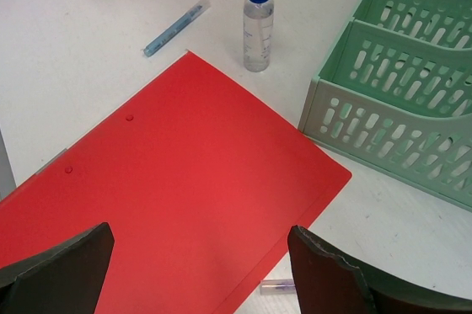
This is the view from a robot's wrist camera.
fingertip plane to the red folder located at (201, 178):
15 cm.
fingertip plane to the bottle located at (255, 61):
29 cm.
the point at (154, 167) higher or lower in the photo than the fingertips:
Higher.
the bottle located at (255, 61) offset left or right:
Right: 5 cm.
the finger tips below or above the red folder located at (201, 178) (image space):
Below.
